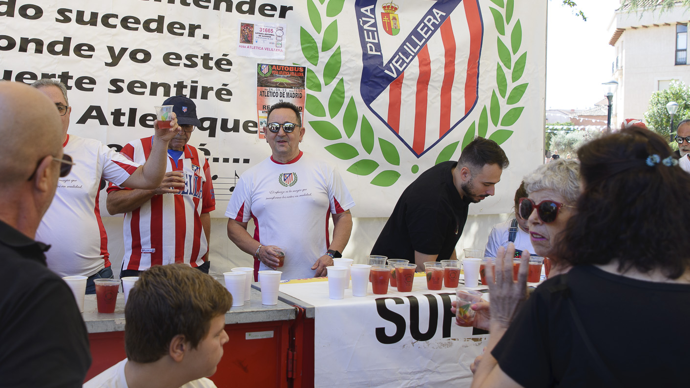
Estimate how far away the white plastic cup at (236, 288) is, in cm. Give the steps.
Edge pixels: (235, 270), (235, 307)
True size ≈ 13.4 cm
Size in the image = 307 - 270 = 37 px
Focal length ≈ 670 px
Depth = focal length * true size / size in the image = 670 * 13.4 / 37 = 242.6 cm
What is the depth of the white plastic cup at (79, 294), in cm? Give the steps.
Edge pixels: (65, 276), (83, 312)
True size ≈ 13.3 cm
Size in the image = sqrt((83 - 65)^2 + (312 - 276)^2) = 40 px
Depth = focal length * true size / size in the image = 670 * 13.3 / 40 = 222.8 cm
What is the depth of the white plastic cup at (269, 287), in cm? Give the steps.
Edge pixels: (269, 269), (269, 305)
True size ≈ 13.4 cm
Size in the image = 305 - 269 = 36 px
Depth = focal length * true size / size in the image = 670 * 13.4 / 36 = 249.4 cm
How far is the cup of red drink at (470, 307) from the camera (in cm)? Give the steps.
Edge pixels: (468, 288), (468, 326)
True size ≈ 14.4 cm
Size in the image = 326 - 288 = 38 px
Depth = focal length * true size / size in the image = 670 * 14.4 / 38 = 253.9 cm
